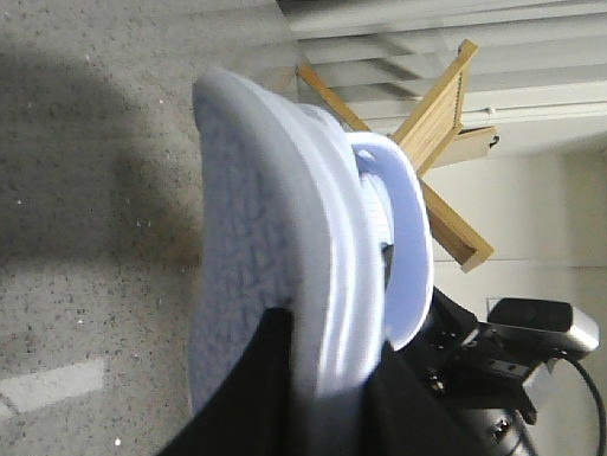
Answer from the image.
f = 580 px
Comparing the surface at column 501, row 102 and the surface at column 554, row 33, the more distant object is the surface at column 501, row 102.
The real-world distance between the surface at column 124, row 265 and the surface at column 501, row 102 is approximately one hundred nineteen centimetres.
The camera's distance to the surface at column 124, row 265 comes out to thirty-seven centimetres.
The surface at column 165, row 194 has a depth from the camera of forty-three centimetres.
